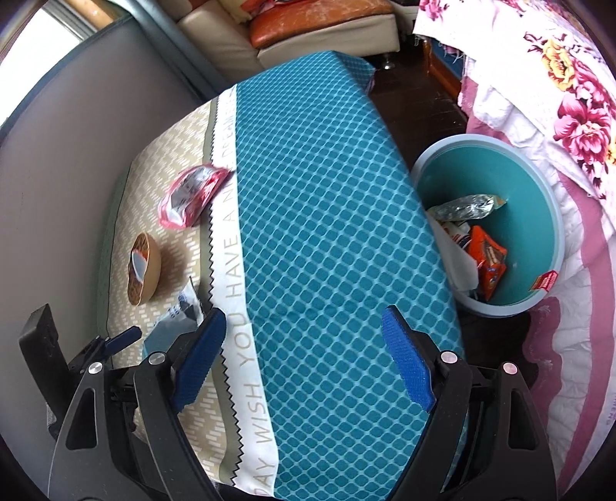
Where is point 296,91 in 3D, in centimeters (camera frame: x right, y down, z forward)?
(-1.1, -23.1, 29.4)

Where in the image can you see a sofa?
[319, 34]

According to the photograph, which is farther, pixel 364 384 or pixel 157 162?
pixel 157 162

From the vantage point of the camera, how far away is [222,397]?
0.20 metres

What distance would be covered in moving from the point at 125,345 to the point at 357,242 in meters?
0.29

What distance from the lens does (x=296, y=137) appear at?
26.3 centimetres

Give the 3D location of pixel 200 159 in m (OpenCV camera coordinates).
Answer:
(-0.158, -0.137, 0.321)

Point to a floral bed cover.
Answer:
(569, 89)

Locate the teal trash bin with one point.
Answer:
(550,208)

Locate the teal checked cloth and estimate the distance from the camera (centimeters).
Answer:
(319, 215), 22.1 centimeters

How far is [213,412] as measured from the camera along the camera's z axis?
0.20m

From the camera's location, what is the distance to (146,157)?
1.378 feet

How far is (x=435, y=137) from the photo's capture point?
2.409ft

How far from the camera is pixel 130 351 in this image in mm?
273

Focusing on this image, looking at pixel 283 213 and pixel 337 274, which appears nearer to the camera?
pixel 337 274

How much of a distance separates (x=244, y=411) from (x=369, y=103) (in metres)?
0.37

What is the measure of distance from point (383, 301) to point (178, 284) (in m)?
0.23

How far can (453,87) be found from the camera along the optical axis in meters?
0.51

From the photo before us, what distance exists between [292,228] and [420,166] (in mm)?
172

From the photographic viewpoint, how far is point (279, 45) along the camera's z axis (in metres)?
0.71

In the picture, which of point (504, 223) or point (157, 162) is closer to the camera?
point (504, 223)
